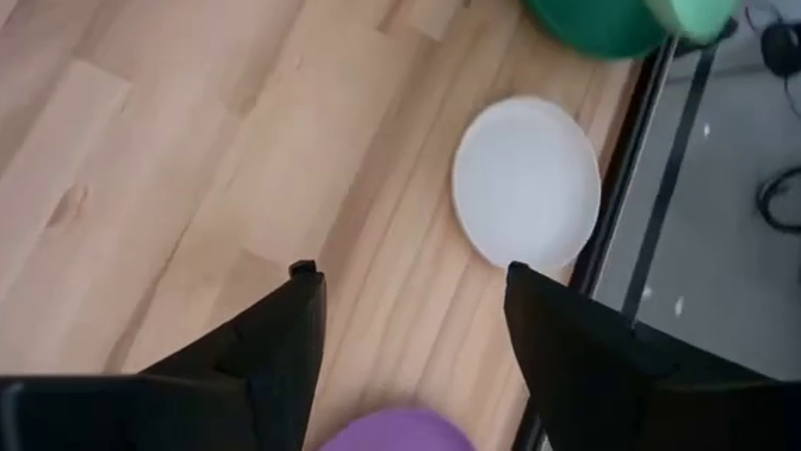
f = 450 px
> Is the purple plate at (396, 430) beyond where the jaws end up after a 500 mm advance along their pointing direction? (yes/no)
no
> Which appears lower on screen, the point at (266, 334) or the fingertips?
the point at (266, 334)
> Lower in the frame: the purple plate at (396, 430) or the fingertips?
the purple plate at (396, 430)
